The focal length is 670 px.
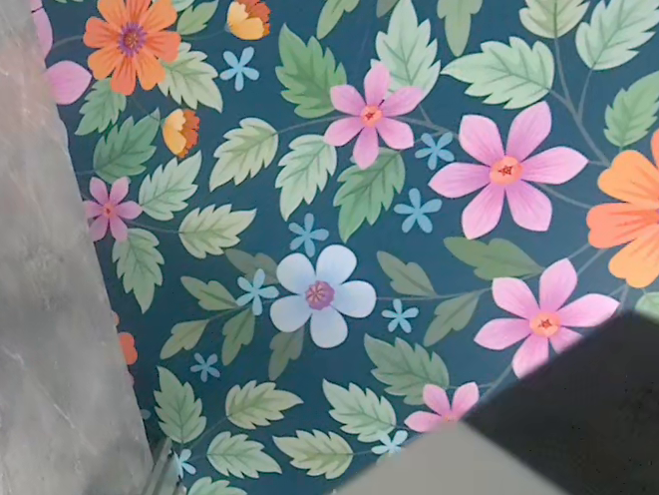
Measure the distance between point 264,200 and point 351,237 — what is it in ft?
0.267

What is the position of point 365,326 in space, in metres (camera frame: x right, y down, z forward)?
(0.027, 0.069, 0.665)

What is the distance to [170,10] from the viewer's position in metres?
0.618

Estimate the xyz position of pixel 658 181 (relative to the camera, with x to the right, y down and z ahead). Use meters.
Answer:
(0.226, -0.040, 0.655)

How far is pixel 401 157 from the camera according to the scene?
64.7 centimetres

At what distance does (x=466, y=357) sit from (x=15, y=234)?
41.7cm

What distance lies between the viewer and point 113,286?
647 millimetres

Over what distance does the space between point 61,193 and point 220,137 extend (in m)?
0.171

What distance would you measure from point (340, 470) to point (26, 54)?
0.459m

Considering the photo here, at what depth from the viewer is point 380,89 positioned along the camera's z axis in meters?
0.638

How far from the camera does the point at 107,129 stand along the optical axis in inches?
24.69

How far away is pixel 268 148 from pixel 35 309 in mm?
288

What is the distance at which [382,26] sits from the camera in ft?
2.073

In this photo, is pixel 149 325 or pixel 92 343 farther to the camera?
pixel 149 325

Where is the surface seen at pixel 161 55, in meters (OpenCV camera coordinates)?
(-0.150, -0.165, 0.622)

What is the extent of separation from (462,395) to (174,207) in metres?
0.300

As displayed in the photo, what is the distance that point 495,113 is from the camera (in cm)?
64.4

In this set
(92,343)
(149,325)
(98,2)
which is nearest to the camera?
(92,343)

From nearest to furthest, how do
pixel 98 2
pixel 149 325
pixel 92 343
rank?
pixel 92 343 < pixel 98 2 < pixel 149 325

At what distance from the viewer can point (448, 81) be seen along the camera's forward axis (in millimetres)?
640

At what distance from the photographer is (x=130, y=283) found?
64.8 cm

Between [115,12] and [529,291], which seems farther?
[529,291]

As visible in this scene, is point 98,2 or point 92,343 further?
point 98,2
